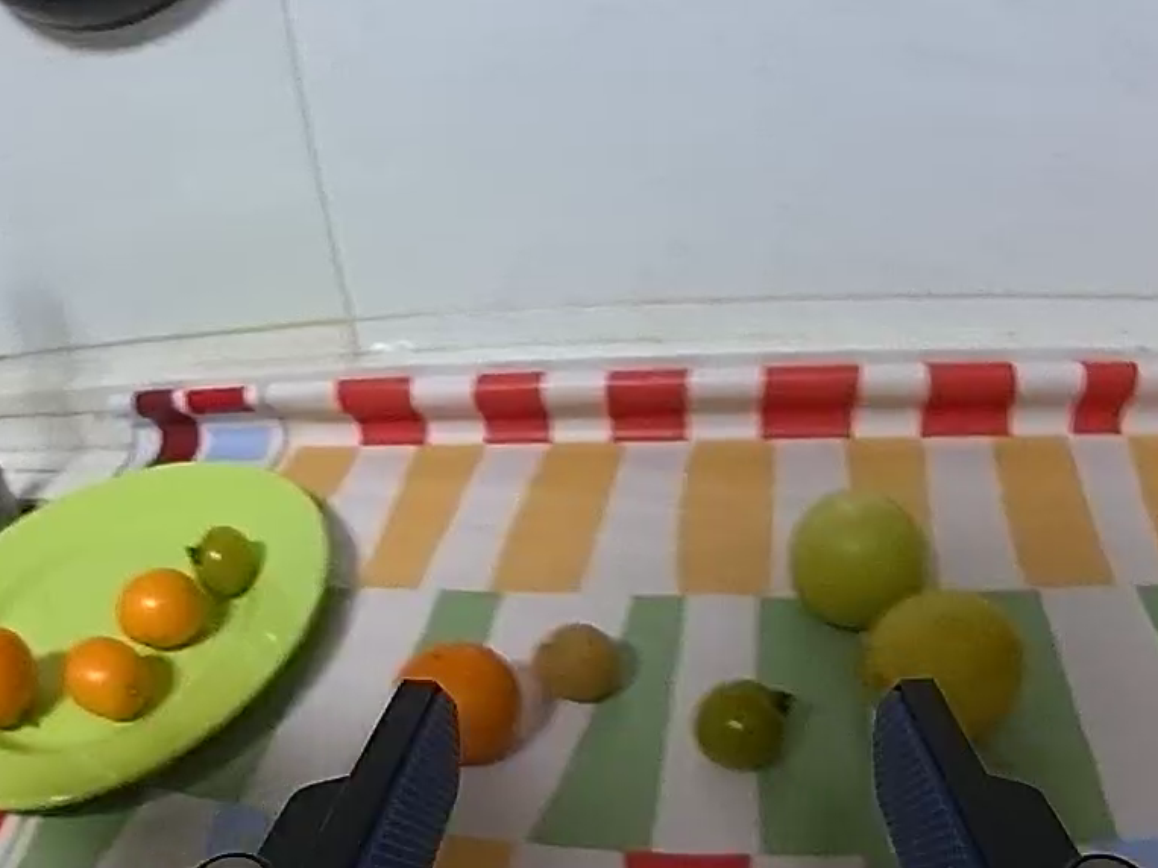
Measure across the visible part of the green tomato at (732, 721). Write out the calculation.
True size ~ 2.8 cm
Endpoints: (696, 712), (785, 736)
Apparent size = sqrt((785 - 696)**2 + (736 - 712)**2) = 92 px
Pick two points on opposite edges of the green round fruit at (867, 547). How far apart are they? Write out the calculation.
True size ~ 4.9 cm
Endpoints: (797, 596), (912, 516)
Apparent size = sqrt((912 - 797)**2 + (596 - 516)**2) = 140 px
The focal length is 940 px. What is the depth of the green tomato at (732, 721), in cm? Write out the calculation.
Distance from the camera = focal length * true size / apparent size = 940 * 2.8 / 92 = 28.6 cm
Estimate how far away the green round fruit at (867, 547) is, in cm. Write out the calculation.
Distance from the camera = focal length * true size / apparent size = 940 * 4.9 / 140 = 32.9 cm
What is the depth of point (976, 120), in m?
0.373
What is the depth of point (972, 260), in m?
0.408
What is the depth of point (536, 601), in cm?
35.7
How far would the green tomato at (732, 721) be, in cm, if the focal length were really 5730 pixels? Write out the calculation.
Distance from the camera = focal length * true size / apparent size = 5730 * 2.8 / 92 = 174.4 cm
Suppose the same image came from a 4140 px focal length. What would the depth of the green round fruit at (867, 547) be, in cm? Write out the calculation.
Distance from the camera = focal length * true size / apparent size = 4140 * 4.9 / 140 = 144.9 cm
